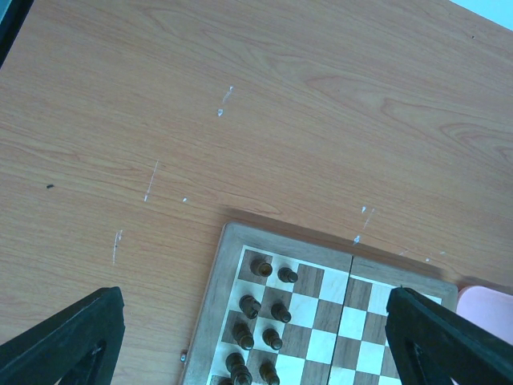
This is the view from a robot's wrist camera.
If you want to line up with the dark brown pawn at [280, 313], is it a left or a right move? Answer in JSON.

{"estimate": "right"}

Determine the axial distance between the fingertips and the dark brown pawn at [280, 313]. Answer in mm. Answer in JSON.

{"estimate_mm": 149}

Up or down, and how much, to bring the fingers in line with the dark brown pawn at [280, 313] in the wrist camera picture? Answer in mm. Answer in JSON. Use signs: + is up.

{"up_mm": -155}

